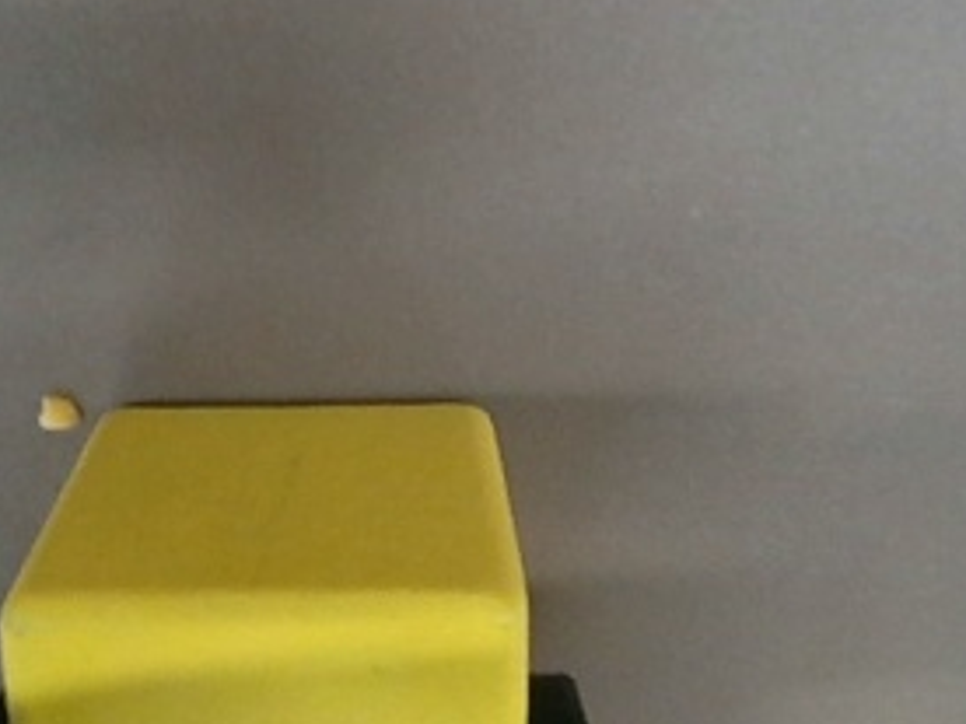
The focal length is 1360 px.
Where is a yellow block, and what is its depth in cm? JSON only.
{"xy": [264, 620], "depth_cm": 12.3}
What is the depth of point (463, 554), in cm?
13.1
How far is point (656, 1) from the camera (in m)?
0.148
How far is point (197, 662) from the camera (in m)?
0.123
